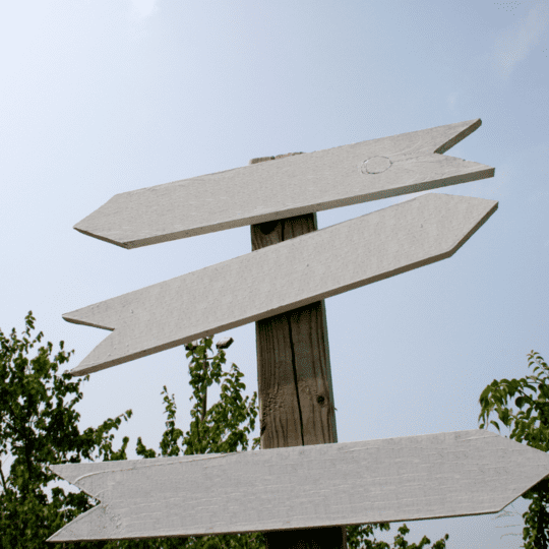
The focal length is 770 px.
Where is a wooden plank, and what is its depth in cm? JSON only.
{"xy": [280, 276], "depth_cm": 109.8}
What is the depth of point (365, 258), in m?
1.073
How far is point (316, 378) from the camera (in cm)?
106.9
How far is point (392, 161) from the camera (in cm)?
117.2
